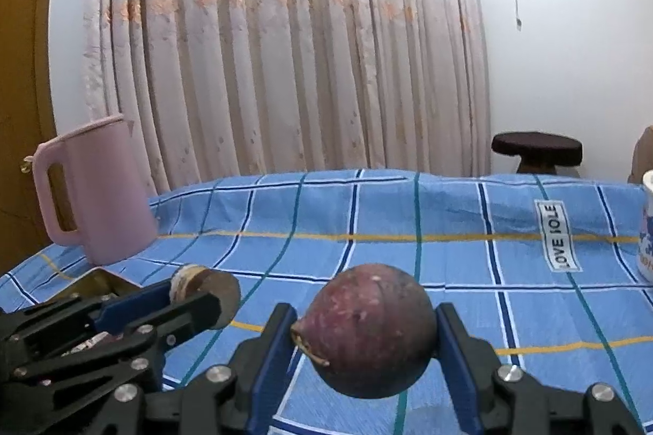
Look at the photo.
How broad is the round purple fruit at (370, 338)? No need to be exact. Use a full sentence.
To grasp the round purple fruit at (370, 338), the gripper must open about 0.05 m.
Estimate the camera's range to the round purple fruit at (370, 338). No need to be exact. Use a full sentence.
Measured from the camera, the round purple fruit at (370, 338) is 0.09 m away.
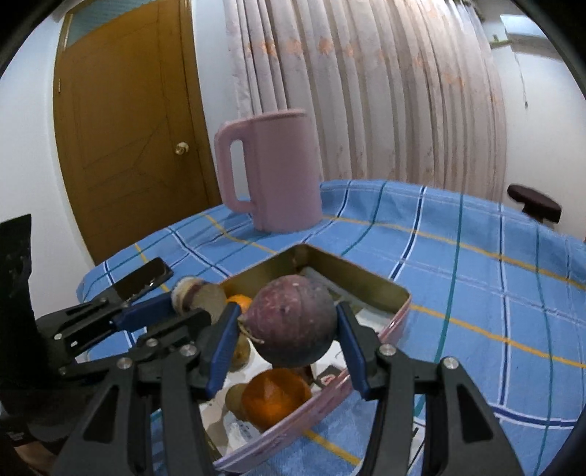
Estimate the camera's range to the round purple fruit at (293, 322). No need to be exact. Use a full sentence.
Measured from the camera, the round purple fruit at (293, 322) is 0.09 m away.
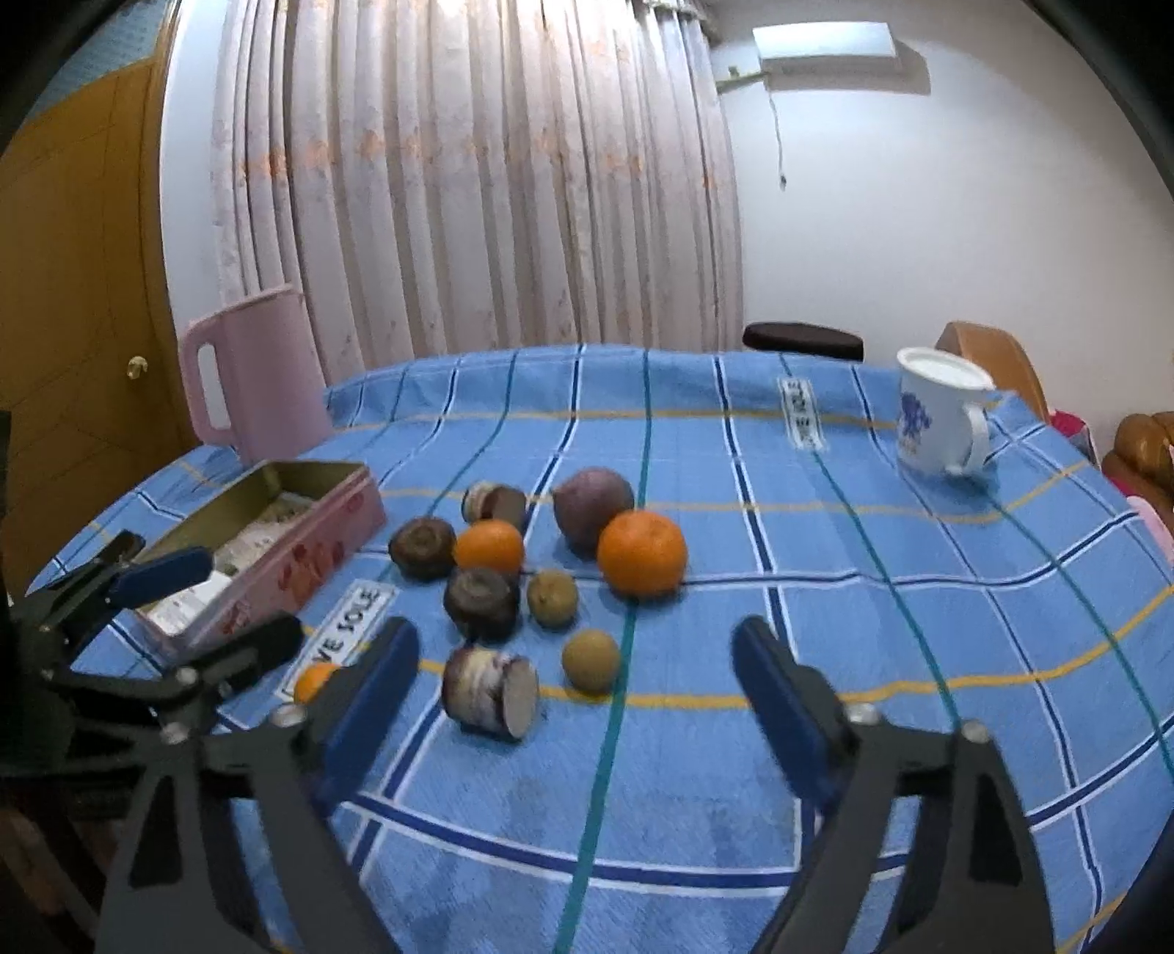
Estimate the camera's range to the blue checked cloth at (734, 734). No need to be exact. Use a full sentence.
Measured from the camera, the blue checked cloth at (734, 734) is 0.15 m away.
